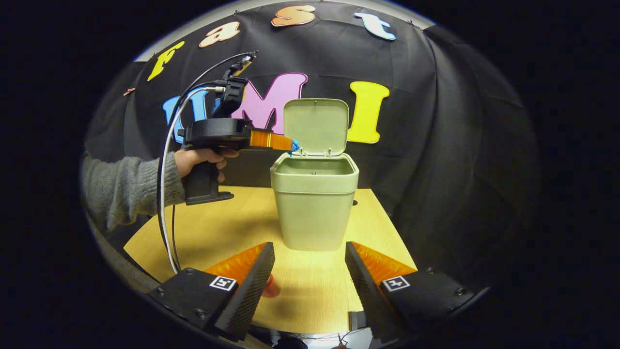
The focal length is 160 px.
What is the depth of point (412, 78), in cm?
41.9
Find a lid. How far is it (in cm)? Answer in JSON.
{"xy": [315, 117], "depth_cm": 42.1}
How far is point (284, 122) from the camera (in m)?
0.436
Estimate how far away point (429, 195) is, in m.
0.568
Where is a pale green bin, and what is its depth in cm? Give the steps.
Location: (317, 214)
Opposite edges: (270, 174), (358, 174)
Size in pixels = 358 - 270 = 88 px
Physical size ~ 18.1 cm
Depth = focal length * physical size / size in pixels = 160 * 18.1 / 88 = 32.9 cm
